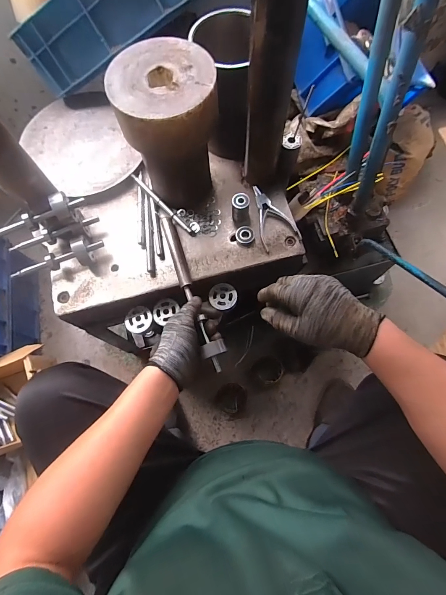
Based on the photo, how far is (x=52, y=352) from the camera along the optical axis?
0.956 m

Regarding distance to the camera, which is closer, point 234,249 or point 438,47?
point 234,249

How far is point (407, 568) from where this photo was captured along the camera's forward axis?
10.08 inches

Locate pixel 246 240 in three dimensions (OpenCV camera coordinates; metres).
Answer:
(0.043, -0.104, 0.567)

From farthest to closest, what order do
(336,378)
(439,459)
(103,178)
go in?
(336,378) > (103,178) > (439,459)

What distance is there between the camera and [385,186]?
1013 mm

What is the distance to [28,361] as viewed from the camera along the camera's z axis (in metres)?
0.724

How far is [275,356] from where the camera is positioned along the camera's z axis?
2.959ft

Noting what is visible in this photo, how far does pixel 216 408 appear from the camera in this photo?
900mm

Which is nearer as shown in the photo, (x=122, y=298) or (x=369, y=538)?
(x=369, y=538)

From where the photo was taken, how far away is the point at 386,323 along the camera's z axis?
391mm

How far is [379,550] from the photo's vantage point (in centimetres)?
27.8

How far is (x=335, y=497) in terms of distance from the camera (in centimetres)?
37.5

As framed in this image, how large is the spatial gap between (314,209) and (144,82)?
42.6cm

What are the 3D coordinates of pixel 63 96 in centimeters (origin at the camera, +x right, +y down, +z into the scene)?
(-33.6, -42.5, 65.6)

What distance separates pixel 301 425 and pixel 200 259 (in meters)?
0.587

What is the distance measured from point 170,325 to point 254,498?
0.250m

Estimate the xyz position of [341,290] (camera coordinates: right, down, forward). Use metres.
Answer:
(0.155, -0.009, 0.409)

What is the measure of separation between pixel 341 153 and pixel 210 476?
71.9 cm

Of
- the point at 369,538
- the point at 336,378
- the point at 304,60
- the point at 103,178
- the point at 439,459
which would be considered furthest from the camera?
the point at 336,378

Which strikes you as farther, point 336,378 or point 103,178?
point 336,378

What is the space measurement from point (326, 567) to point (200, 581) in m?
0.106

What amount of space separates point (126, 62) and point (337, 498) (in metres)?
0.624
